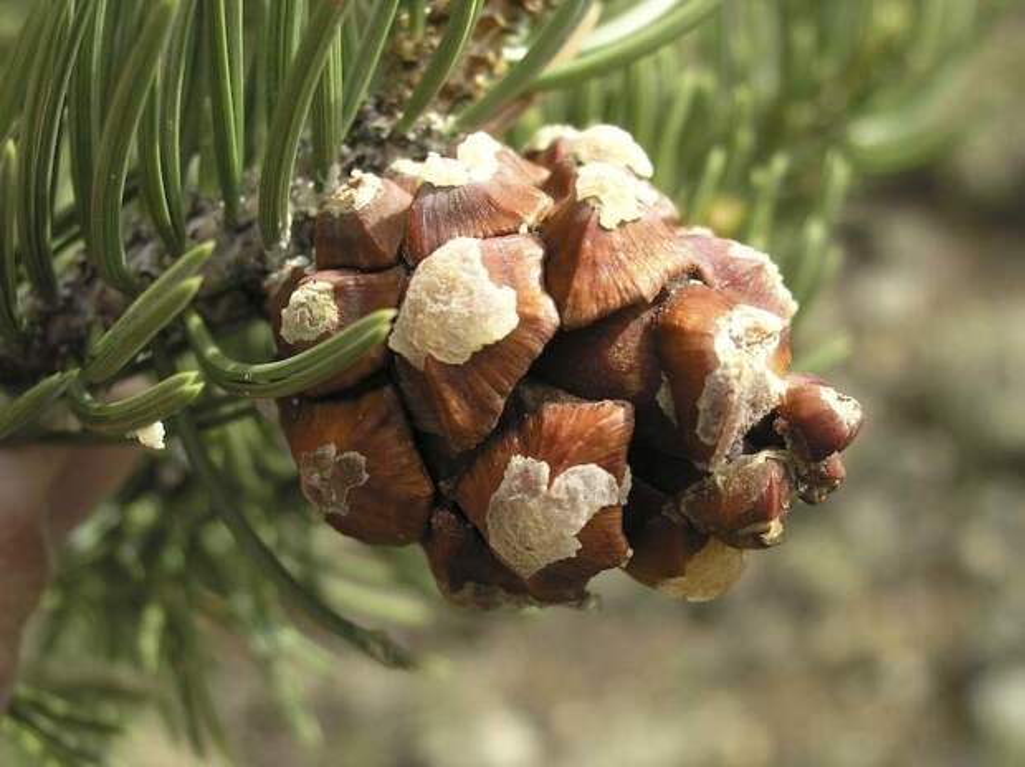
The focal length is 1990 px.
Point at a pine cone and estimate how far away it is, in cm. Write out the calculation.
Pixel: (551, 374)
Endpoints: (288, 275), (839, 483)
Apparent size = √((839 - 288)² + (483 - 275)²) = 589 px
Physical size ≈ 4.3 cm
Distance = focal length × physical size / apparent size = 1990 × 4.3 / 589 = 14.5 cm
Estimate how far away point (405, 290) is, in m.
0.146
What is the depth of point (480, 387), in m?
0.142
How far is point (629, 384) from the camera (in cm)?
14.4
